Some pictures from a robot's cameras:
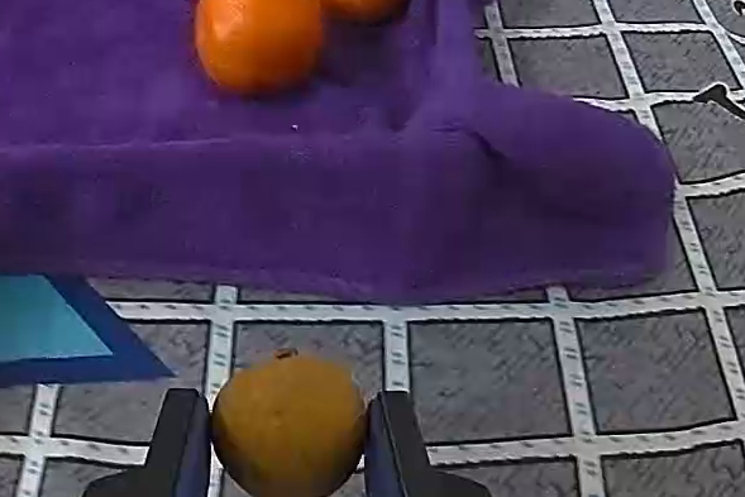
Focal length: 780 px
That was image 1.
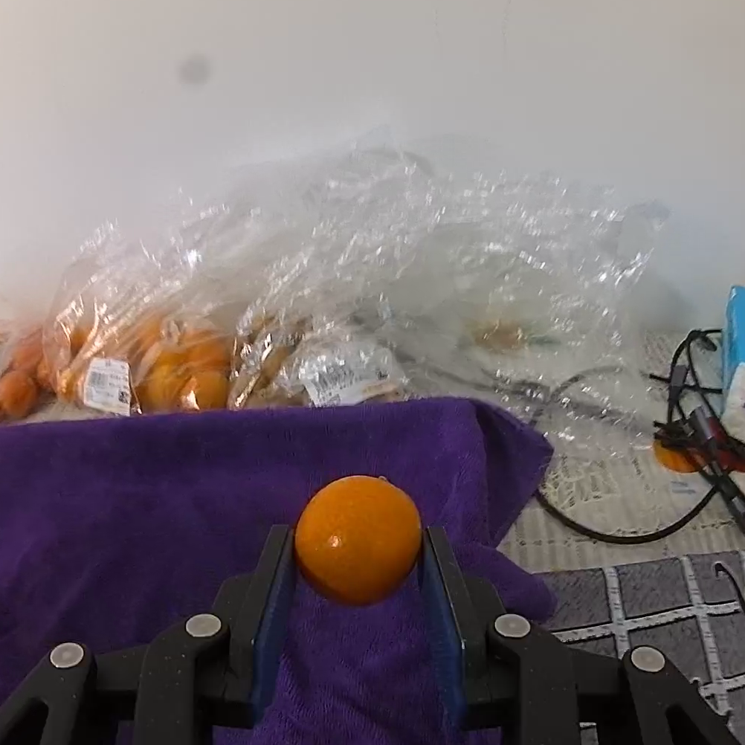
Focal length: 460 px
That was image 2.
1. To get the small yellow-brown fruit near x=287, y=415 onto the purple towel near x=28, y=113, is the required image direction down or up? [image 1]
up
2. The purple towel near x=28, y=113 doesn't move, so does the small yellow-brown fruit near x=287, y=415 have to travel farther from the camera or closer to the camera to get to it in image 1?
farther
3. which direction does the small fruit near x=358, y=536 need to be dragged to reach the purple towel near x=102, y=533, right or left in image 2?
left
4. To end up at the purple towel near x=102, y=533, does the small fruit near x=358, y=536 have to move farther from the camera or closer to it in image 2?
farther
